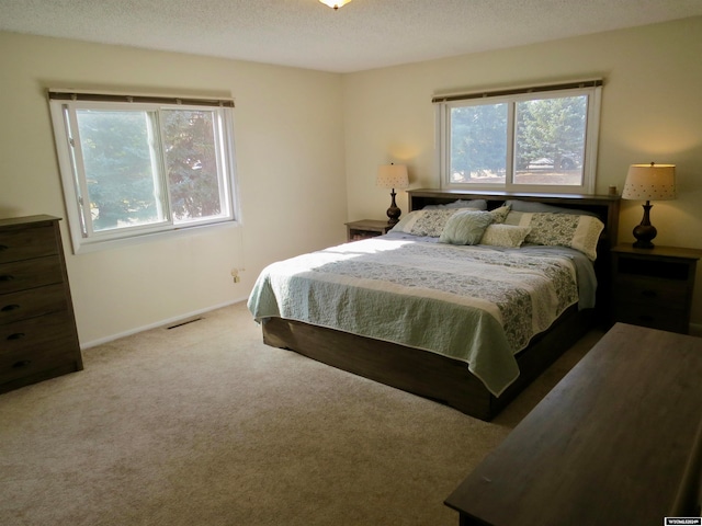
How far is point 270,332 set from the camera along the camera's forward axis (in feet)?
11.9

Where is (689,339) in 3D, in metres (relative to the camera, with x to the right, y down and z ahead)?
(1.31, 0.29, 1.88)

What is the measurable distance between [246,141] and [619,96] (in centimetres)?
321

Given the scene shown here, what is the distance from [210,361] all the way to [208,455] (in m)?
1.16

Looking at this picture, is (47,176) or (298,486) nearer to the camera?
(298,486)

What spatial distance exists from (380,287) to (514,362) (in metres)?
0.88

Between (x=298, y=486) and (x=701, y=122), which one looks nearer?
(x=298, y=486)

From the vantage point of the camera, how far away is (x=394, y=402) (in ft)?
9.20

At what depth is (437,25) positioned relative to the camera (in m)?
3.41

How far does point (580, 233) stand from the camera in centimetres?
366

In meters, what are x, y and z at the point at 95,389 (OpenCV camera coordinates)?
(-1.62, 0.81, 3.10)

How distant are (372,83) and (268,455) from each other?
4.13m

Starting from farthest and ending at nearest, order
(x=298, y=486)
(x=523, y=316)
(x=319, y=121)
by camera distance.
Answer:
(x=319, y=121) > (x=523, y=316) > (x=298, y=486)

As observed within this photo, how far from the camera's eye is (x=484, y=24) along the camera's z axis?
11.2 ft

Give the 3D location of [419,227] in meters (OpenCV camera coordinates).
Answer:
(0.62, -0.32, 4.44)

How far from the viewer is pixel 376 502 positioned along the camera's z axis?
203cm

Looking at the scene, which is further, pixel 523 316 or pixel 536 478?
pixel 523 316

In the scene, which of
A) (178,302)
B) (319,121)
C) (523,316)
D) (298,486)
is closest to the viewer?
(298,486)

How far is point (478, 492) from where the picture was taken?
1125 mm

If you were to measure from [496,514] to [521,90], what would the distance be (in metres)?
3.94

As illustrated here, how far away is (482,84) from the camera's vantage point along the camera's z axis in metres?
4.48

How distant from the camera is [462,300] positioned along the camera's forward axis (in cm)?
264

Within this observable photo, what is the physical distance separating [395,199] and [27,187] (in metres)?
3.32
